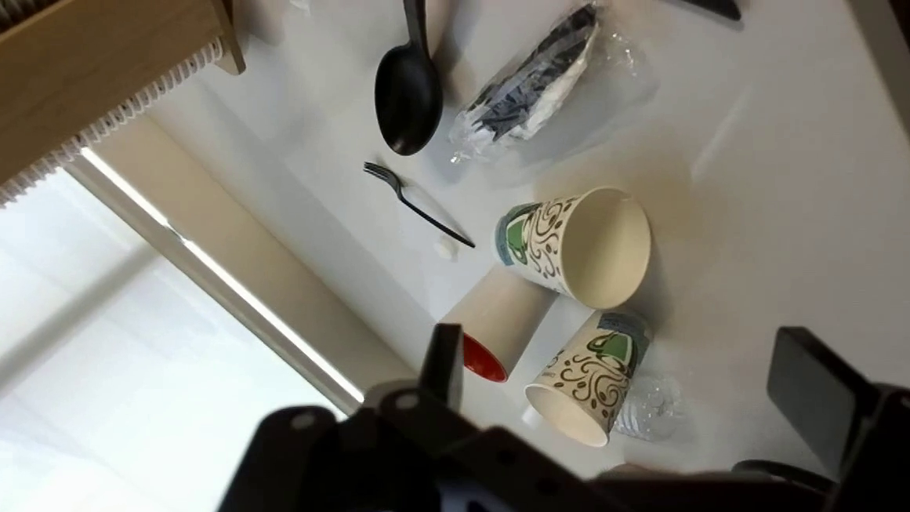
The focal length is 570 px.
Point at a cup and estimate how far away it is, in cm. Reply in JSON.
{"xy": [576, 393], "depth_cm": 49.0}
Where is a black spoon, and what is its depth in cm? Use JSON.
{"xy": [409, 88], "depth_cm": 44.8}
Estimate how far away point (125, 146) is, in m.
0.987
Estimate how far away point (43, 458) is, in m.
0.985
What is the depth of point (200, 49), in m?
0.528
